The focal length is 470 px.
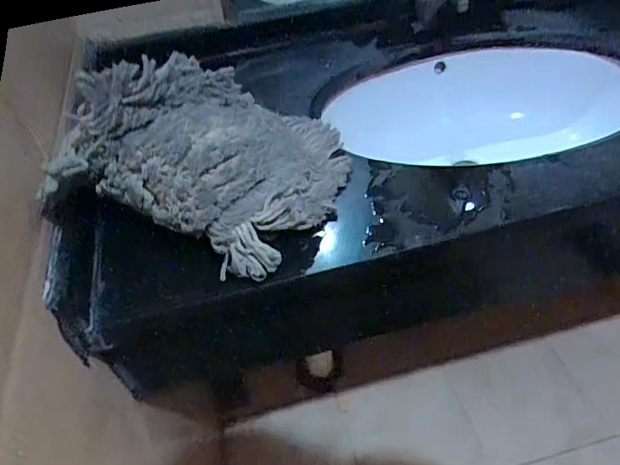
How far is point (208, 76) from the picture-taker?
55.3 centimetres

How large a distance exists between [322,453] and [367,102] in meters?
0.810

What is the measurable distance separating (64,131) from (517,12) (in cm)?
73.2

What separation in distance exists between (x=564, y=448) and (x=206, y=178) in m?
1.113

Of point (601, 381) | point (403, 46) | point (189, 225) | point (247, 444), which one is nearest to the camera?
point (189, 225)

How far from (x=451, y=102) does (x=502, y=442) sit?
81.0 centimetres

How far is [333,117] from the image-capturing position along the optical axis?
1026mm

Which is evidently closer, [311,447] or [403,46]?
[403,46]

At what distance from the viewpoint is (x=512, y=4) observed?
0.773 m

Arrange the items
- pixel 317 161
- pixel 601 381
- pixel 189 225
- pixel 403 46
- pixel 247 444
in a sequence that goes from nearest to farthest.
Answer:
pixel 189 225
pixel 317 161
pixel 403 46
pixel 247 444
pixel 601 381

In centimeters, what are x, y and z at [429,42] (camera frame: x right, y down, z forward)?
(22.4, -35.6, 88.9)

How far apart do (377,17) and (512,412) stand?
38.52 inches

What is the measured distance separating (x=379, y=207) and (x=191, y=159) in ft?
0.753

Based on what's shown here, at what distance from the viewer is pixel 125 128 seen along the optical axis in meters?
0.469

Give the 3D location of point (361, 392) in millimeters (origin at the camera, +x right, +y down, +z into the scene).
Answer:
(131, 410, 1213)

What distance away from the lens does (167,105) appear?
496 millimetres

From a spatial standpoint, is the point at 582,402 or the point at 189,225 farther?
the point at 582,402

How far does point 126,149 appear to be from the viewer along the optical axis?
0.461 meters

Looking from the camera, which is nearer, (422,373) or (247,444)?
(247,444)

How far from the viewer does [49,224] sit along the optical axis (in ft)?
1.617

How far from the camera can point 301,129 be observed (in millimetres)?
645

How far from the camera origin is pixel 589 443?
3.703 ft

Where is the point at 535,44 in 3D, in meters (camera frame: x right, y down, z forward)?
(0.421, -0.351, 0.885)
